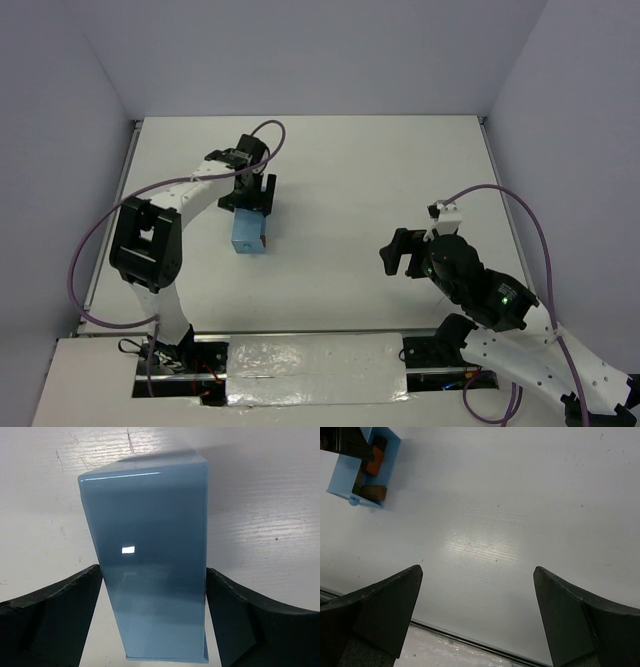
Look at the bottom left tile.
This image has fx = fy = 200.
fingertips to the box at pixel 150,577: 1.3 centimeters
